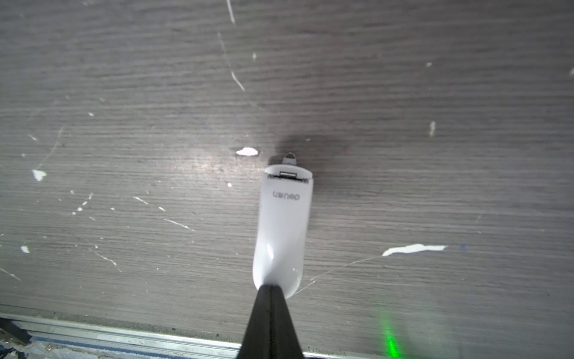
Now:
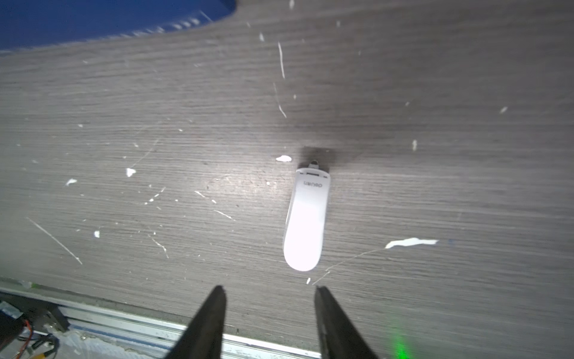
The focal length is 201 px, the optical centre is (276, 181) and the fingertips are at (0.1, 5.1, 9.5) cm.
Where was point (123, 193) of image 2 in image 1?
[40, 202]
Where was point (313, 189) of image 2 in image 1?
[287, 203]
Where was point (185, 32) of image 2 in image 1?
out of view
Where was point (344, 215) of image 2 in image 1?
[332, 221]
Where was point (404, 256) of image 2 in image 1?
[405, 263]
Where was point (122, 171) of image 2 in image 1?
[28, 174]
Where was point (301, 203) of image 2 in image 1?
[271, 219]
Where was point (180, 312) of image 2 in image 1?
[150, 322]
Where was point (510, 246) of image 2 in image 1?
[533, 250]
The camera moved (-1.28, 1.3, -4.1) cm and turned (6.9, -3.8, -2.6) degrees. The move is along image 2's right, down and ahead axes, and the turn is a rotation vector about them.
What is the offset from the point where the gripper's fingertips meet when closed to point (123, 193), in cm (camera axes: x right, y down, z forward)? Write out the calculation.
Match in image 1: (40, 202)
Lens distortion: small
Corrected for the turn = (40, 202) rotated by (-6.9, 3.8, 2.6) degrees = (65, 215)
Shift in x = 65 - 123 = -58 px
Pixels from centre = 65 - 276 = -211 px
Depth = (focal length · move right - pixels from centre · move ahead) / shift = (201 · (-1.28) - (-211) · (-4.1)) / (-58) = (-257.28 - 865.1) / (-58) = -1122.38 / (-58) = 19.4 cm
Right of the camera = (x - centre x) · depth / focal length = (123 - 276) · 19.4 / 201 = -14.8 cm
Down from the camera = (y - centre y) · depth / focal length = (193 - 181) · 19.4 / 201 = 1.2 cm
From the fingertips = (right, down, depth) - fingertips = (-14.8, 1.2, 19.4) - (0.1, 5.1, 9.5) = (-14.9, -3.9, 9.9) cm
Is that point where the fingertips would close? no
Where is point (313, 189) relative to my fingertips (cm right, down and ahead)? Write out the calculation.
Match in image 1: (287, 203)
Lens distortion: small
Corrected for the turn = (287, 203) rotated by (-6.9, 3.8, 2.6) degrees = (299, 229)
Shift in y = 229 - 189 = 40 px
Pixels from centre = 229 - 181 = 48 px
Depth = (focal length · move down - pixels from centre · move ahead) / shift = (201 · 1.3 - 48 · (-4.1)) / 40 = (261.3 - (-196.8)) / 40 = 458.1 / 40 = 11.5 cm
Right of the camera = (x - centre x) · depth / focal length = (313 - 276) · 11.5 / 201 = 2.1 cm
Down from the camera = (y - centre y) · depth / focal length = (189 - 181) · 11.5 / 201 = 0.5 cm
From the fingertips = (right, down, depth) - fingertips = (2.1, 0.5, 11.5) - (0.1, 5.1, 9.5) = (2.0, -4.6, 2.0) cm
Is that point where the fingertips would close? no
